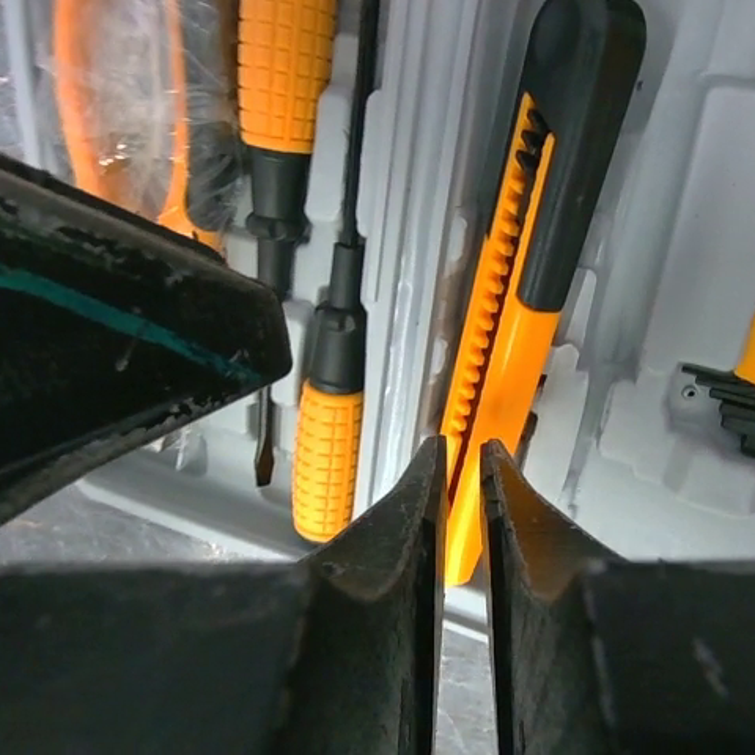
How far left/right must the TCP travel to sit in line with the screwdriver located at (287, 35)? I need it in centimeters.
4.1 left

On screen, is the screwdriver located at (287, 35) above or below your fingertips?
above

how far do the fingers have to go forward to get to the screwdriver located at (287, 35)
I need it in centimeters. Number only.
7.7

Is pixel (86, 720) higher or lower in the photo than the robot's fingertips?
lower

